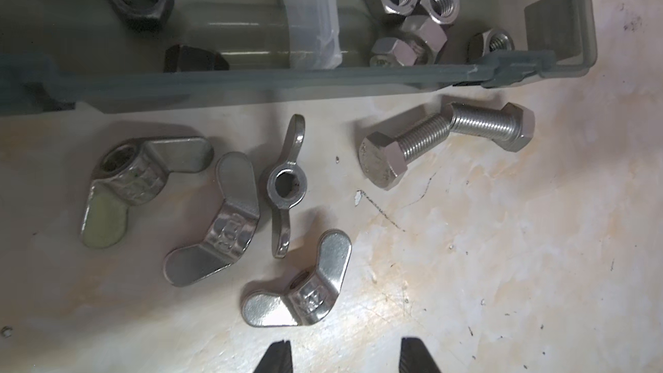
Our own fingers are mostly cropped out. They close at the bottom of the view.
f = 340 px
[request] How deep is the large silver threaded bolt @ column 386, row 154 relative to the fingertips, in the gripper's pointing direction, in cm?
[reply] 8.0 cm
[request] What two moves in the plane perpendicular to the gripper's axis would put the TCP in line with the large silver threaded bolt @ column 386, row 154, in cm?
[reply] 2.2 cm to the right, then 2.5 cm up
